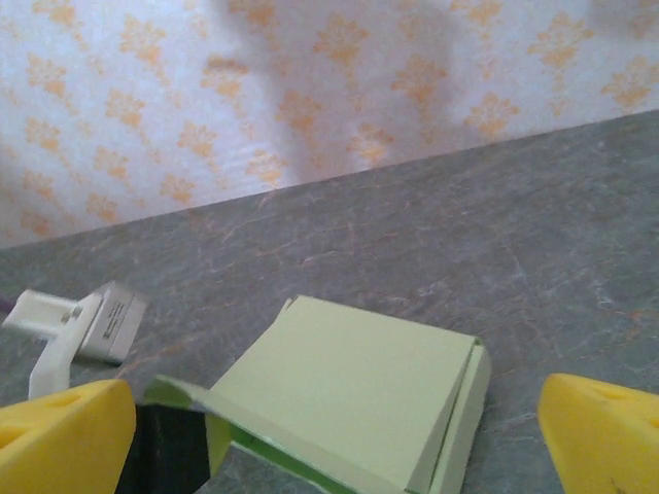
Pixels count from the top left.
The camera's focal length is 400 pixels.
Query: Give me the depth of the point at <640, 46>. Measure in cm. Digits only.
Result: 39.7
Query: In terms of depth, which comes first from the camera: the point at <553, 187> or the point at <342, 349>?
Result: point at <342, 349>
Query: What is the depth value of the point at <300, 160>? Measure in cm. Digits only.
Result: 52.7
